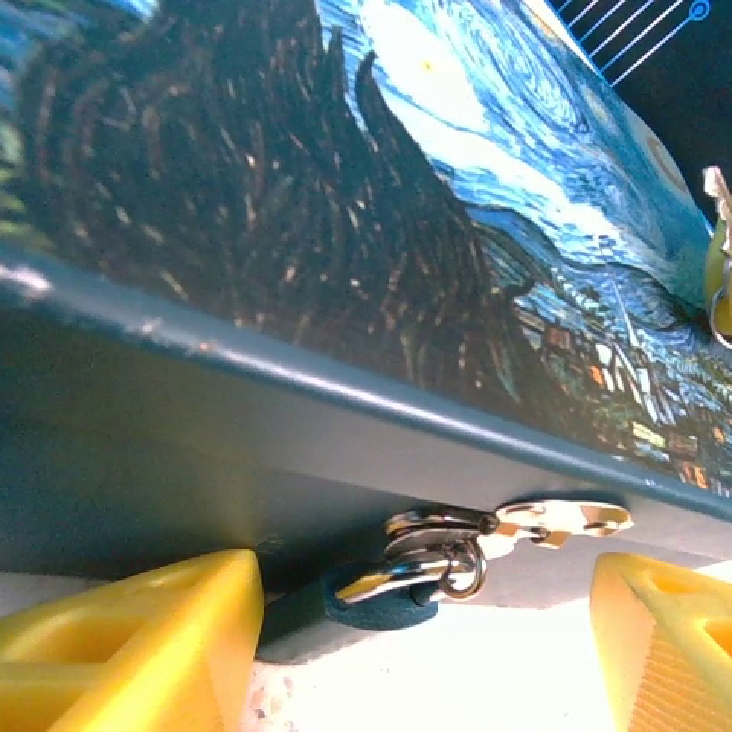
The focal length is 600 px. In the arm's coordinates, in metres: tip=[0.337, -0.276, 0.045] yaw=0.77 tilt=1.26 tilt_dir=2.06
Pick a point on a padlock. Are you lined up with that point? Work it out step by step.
Padlock: at (439, 543)
Spot straight below the gripper: (424, 583)
Error right in the image ≈ -0.009 m (as if seen from straight overhead; perspective puts the point's pixel right of the landing spot)
Error up in the image ≈ -0.001 m
Image right, in the arm's axes = (cos(yaw), sin(yaw)) = (cos(0.77), sin(0.77)) = (0.718, 0.696)
Image up, in the arm's axes = (-sin(yaw), cos(yaw)) = (-0.696, 0.718)
Move = error right * image right + error up * image up = -0.009 * (0.718, 0.696) + (-0.001) * (-0.696, 0.718) = (-0.006, -0.007) m
New position = tip + move = (0.337, -0.276) + (-0.006, -0.007) = (0.331, -0.283) m
Distance to move = sqrt((-0.006)^2 + (-0.007)^2) = 0.009 m
Lined up (within 0.02 m)? 0.009 < 0.02, so yes
